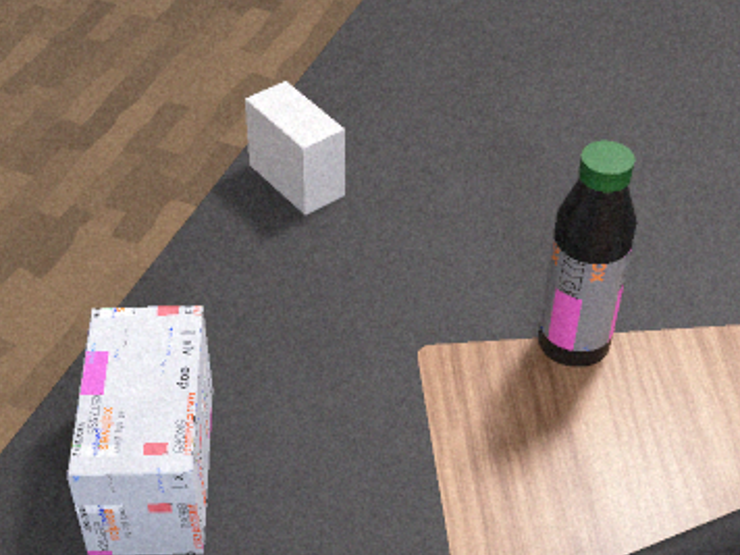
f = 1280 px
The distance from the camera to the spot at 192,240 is ninety centimetres.
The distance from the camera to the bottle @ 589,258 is seventy-five centimetres.
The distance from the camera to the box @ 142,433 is sixty-eight centimetres.
